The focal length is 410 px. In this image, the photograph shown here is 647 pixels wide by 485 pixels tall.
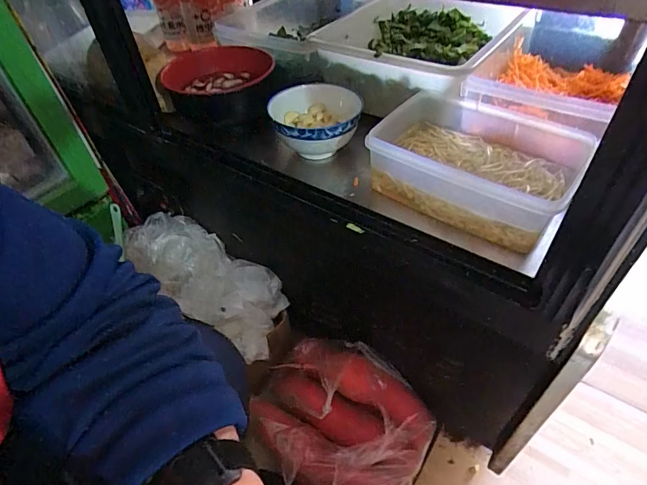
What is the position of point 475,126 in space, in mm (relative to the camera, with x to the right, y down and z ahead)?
(196, -150, 524)

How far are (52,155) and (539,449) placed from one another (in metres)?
0.928

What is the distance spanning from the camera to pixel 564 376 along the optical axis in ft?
1.239

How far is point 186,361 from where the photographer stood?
268mm

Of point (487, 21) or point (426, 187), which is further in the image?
point (487, 21)

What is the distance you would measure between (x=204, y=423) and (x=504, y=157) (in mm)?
438

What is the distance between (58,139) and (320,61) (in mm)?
421

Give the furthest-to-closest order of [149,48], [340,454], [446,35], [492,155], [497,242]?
[446,35] → [149,48] → [340,454] → [492,155] → [497,242]

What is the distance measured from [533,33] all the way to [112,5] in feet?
2.056

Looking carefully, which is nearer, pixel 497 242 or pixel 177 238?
pixel 497 242

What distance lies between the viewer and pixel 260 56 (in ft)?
2.113

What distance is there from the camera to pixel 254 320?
0.670 meters

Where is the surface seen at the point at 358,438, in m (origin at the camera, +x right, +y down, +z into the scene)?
(0.050, 0.279, 0.580)

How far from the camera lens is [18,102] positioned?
0.592 meters

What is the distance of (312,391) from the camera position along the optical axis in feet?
2.087

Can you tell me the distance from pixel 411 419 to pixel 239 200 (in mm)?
415

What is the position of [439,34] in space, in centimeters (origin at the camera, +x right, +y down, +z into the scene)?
(20.1, -35.8, 70.2)

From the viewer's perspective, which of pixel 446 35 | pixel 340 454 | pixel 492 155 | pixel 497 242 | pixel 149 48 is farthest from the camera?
pixel 446 35

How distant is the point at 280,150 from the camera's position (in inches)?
22.46

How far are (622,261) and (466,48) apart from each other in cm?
48.7

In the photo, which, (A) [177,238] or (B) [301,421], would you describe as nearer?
(B) [301,421]

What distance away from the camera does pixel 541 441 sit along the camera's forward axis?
680 mm

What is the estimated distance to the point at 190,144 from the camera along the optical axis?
615 millimetres
